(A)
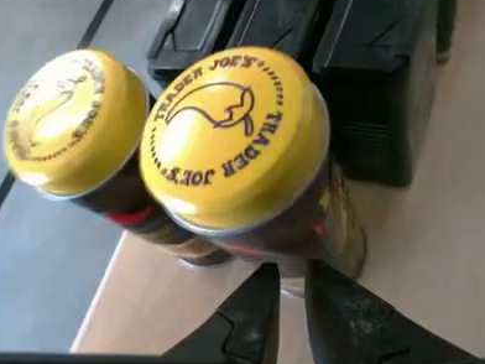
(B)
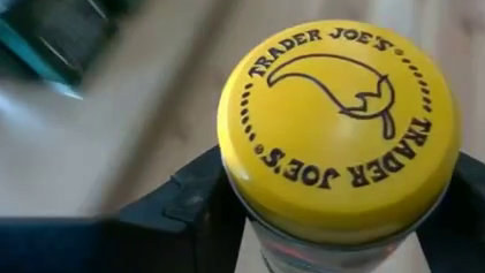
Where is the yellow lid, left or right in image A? left
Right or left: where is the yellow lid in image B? right
